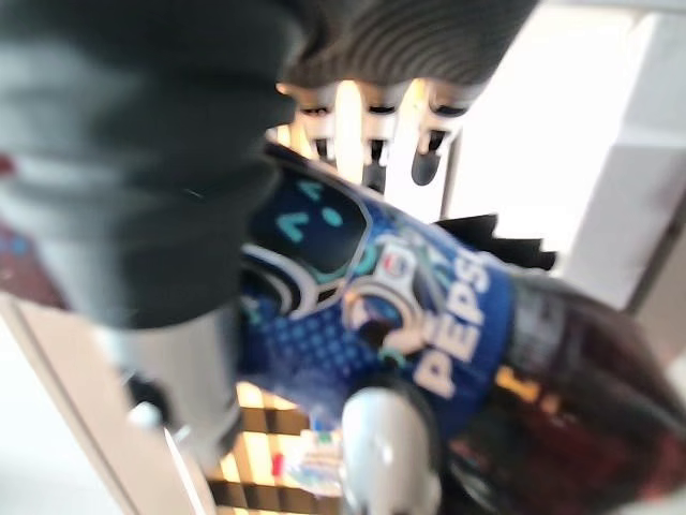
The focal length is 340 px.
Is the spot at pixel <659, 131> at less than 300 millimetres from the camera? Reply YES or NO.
YES
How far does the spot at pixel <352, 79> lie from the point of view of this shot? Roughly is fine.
89 millimetres
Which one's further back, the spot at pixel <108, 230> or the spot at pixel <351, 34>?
The spot at pixel <351, 34>
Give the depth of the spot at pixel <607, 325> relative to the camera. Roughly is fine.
79 millimetres
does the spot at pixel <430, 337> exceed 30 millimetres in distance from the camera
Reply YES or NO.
YES
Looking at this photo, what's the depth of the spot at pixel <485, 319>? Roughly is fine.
75 millimetres
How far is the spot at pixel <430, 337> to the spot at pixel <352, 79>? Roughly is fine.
68 millimetres
